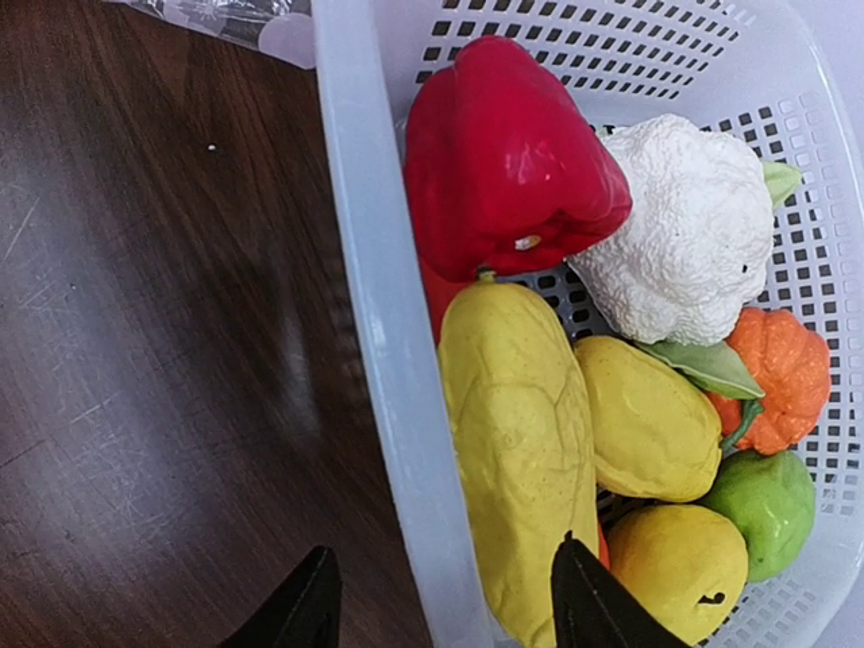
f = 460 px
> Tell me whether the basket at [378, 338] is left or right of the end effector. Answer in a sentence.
The side of the gripper that the basket at [378, 338] is on is the left.
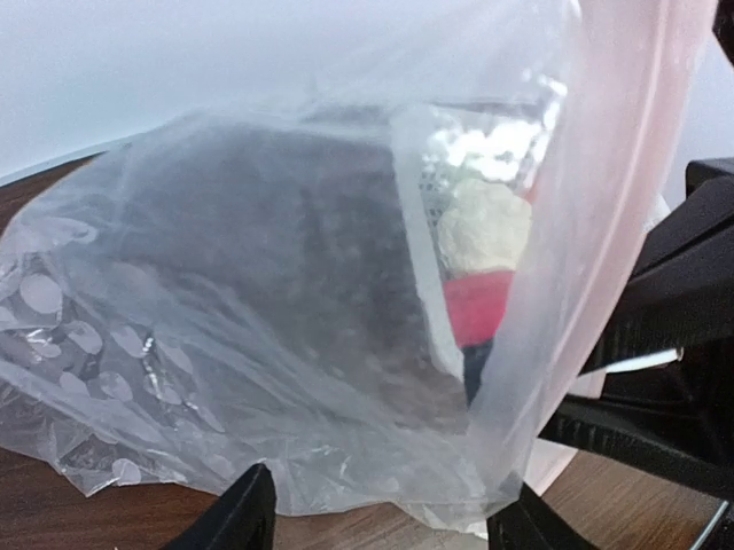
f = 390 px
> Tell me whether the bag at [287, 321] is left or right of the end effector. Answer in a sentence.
The side of the gripper that the bag at [287, 321] is on is the left.
